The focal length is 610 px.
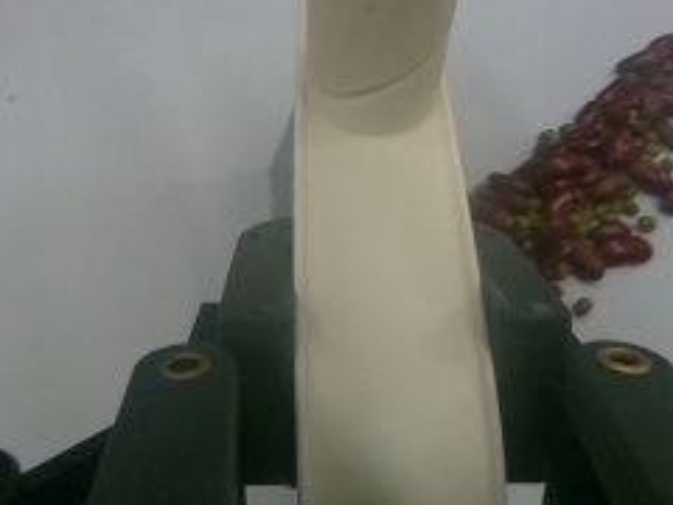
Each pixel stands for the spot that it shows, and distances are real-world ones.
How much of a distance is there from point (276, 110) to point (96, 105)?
0.07 meters

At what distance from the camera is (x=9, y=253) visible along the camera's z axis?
0.629 ft

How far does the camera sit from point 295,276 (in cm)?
8.6

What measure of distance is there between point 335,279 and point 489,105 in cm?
15.8

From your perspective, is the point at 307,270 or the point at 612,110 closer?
the point at 307,270

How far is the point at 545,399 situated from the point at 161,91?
0.20m

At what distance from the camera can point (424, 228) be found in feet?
0.29

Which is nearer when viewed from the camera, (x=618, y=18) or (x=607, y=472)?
(x=607, y=472)

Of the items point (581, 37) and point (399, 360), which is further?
point (581, 37)

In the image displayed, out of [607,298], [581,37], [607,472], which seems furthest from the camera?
[581,37]

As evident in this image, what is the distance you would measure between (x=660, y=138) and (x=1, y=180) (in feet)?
0.74

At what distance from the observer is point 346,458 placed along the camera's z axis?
2.85 inches

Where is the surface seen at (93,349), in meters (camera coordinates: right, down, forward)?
(-0.070, 0.028, 0.173)

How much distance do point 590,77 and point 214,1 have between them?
154mm

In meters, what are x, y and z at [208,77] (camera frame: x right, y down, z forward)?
(-0.049, -0.067, 0.234)

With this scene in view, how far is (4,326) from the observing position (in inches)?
7.00

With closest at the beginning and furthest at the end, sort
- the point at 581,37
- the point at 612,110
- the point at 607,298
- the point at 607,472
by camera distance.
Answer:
the point at 607,472, the point at 607,298, the point at 612,110, the point at 581,37

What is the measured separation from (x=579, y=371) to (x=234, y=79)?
7.57 inches

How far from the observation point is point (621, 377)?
70 mm

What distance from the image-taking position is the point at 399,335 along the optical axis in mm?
80

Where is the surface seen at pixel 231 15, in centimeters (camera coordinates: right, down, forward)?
(-4.3, -9.7, 25.3)

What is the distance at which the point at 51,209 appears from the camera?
7.94 inches

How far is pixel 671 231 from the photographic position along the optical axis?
19.1 cm
